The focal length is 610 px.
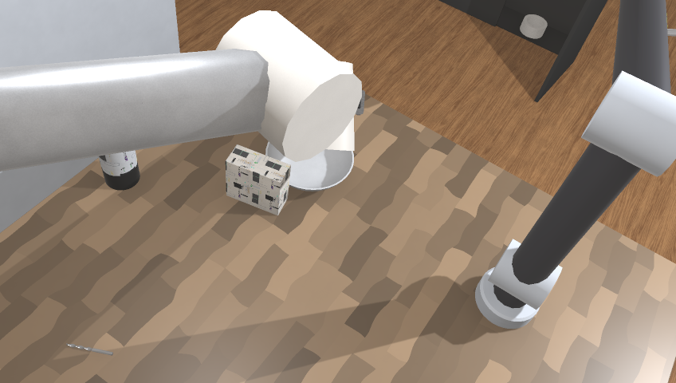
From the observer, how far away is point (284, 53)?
424 mm

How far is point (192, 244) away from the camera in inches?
40.40

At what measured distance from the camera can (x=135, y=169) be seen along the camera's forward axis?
3.480ft

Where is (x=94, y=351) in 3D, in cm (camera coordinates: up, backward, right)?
(-23.3, -89.3, -35.5)

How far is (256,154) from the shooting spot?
103.8cm

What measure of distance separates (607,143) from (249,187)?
1.985ft

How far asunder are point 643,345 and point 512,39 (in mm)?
1789

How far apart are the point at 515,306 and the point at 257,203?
465mm

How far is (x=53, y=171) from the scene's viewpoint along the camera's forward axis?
143.0cm

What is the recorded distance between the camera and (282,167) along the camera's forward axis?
3.369 ft

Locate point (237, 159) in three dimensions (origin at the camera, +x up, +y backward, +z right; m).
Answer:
(0.053, -1.025, -0.169)

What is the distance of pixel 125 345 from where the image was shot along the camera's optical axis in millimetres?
908

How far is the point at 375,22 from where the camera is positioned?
250.7cm

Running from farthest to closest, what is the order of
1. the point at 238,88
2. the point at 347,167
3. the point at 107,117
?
the point at 347,167 > the point at 238,88 > the point at 107,117

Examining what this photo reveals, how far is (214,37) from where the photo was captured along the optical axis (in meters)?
2.33

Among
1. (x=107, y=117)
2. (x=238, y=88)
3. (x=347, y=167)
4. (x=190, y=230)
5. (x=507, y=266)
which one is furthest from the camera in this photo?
(x=347, y=167)

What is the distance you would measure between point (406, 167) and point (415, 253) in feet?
0.64

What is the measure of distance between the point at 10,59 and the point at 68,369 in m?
0.63

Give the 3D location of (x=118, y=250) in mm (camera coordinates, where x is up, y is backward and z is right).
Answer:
(-97, -1002, -359)

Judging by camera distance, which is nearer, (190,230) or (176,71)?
(176,71)

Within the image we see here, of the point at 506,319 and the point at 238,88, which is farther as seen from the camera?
the point at 506,319

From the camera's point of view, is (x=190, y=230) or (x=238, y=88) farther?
(x=190, y=230)

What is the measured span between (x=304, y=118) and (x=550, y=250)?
52.7 cm
